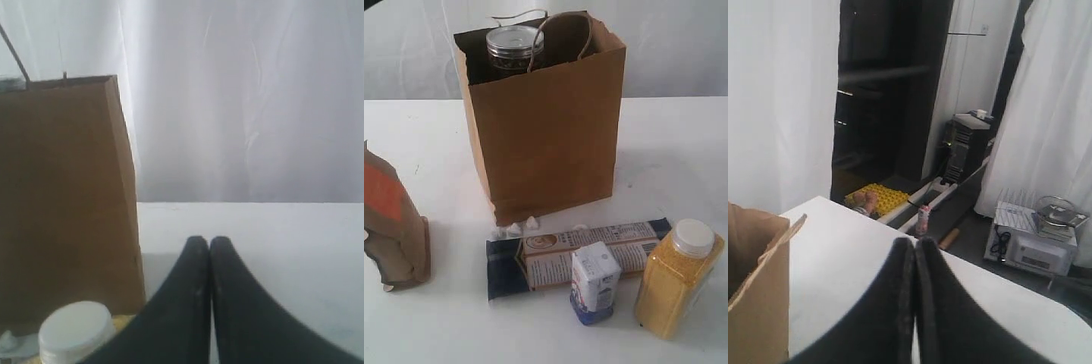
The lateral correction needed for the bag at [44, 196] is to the left.
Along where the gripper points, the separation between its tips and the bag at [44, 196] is 258 mm.
